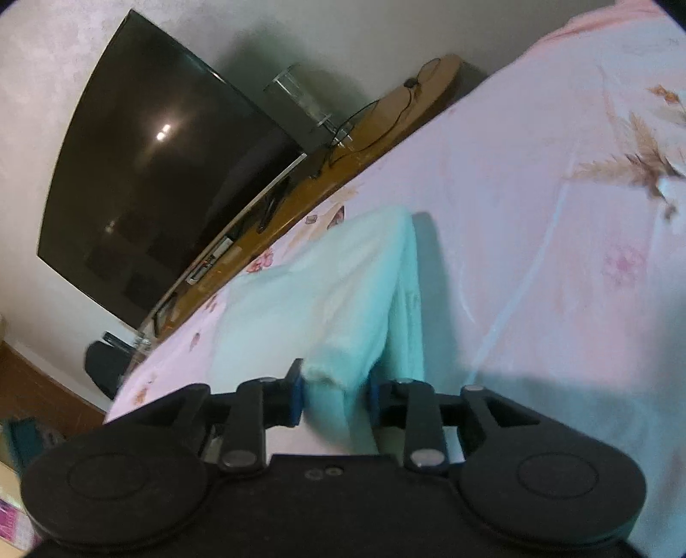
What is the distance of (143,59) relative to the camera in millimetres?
547

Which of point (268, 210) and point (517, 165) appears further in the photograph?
point (268, 210)

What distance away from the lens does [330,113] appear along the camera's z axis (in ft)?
2.805

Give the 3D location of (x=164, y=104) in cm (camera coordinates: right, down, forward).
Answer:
(-46.6, -51.0, 65.4)

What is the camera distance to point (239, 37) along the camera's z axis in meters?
0.719

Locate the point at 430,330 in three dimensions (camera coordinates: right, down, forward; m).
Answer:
(0.054, 0.021, 0.185)

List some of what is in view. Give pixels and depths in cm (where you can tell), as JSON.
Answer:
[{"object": "garment", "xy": [326, 309]}, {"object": "dark television", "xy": [163, 163], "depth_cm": 77.8}]

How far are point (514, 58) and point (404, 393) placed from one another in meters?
1.147

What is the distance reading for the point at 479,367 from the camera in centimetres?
15.0

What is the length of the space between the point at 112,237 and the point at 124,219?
0.374 feet

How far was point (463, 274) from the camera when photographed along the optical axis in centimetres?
19.1

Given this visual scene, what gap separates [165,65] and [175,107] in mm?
128

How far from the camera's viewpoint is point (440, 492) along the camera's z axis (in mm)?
49

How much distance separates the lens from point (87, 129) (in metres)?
0.656

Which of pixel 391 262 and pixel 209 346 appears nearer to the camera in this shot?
pixel 391 262

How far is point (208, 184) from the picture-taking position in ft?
2.761

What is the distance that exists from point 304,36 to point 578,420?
3.508ft
